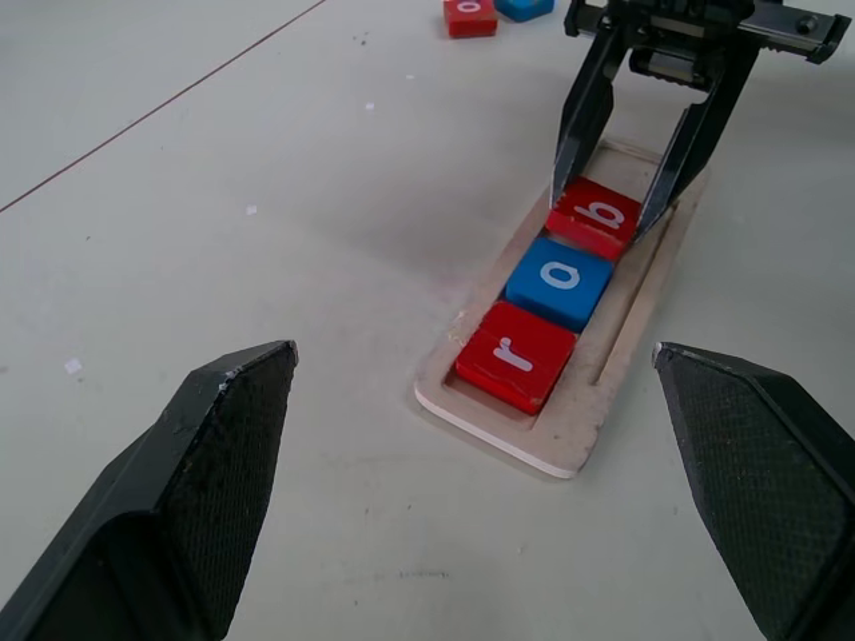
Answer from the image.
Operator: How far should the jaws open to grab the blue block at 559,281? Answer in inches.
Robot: Probably around 1.3in.
